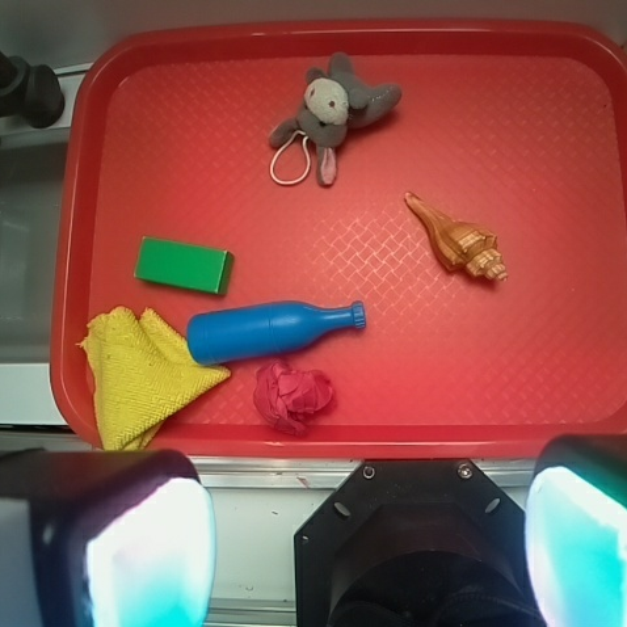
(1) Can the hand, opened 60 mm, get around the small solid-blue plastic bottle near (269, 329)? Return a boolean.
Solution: true
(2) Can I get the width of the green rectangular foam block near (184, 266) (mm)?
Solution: 34 mm
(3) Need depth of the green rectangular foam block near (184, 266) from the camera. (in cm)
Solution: 31.3 cm
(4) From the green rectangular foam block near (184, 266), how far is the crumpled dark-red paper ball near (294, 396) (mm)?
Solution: 127 mm
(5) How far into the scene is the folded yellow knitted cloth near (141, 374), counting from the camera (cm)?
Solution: 29.6 cm
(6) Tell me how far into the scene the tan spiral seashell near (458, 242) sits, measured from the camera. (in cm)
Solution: 30.0 cm
